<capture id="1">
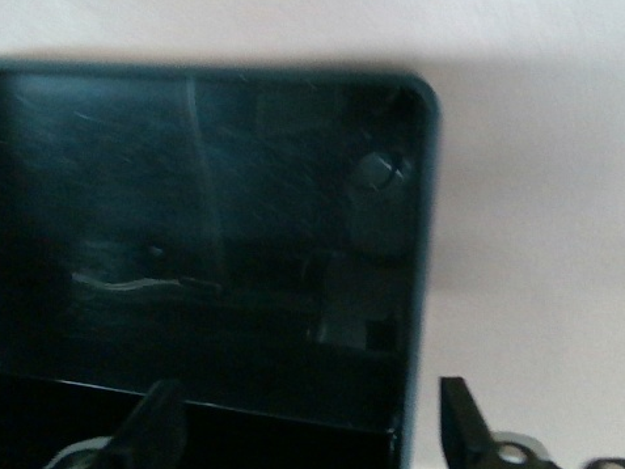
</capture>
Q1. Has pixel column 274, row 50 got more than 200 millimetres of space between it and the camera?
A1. Yes.

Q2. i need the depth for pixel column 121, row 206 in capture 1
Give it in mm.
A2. 288 millimetres.

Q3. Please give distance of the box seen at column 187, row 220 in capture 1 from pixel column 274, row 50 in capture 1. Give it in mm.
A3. 101 millimetres.

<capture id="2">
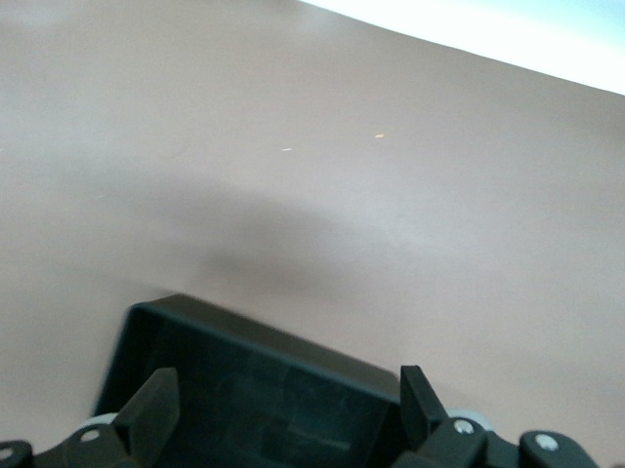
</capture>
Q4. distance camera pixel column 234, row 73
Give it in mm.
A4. 452 millimetres.

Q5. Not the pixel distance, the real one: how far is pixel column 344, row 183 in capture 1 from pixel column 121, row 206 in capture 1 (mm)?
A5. 129 millimetres.

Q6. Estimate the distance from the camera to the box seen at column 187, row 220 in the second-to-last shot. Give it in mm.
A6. 276 millimetres.

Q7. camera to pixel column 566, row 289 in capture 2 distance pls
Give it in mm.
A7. 454 millimetres.

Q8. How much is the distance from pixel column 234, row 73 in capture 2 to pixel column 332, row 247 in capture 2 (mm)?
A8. 240 millimetres.

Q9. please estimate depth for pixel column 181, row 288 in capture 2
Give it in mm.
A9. 467 millimetres.

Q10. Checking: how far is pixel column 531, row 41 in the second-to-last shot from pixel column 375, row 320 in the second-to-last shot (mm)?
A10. 158 millimetres.

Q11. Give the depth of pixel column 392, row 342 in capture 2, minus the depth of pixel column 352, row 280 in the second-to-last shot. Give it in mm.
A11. 199 millimetres.

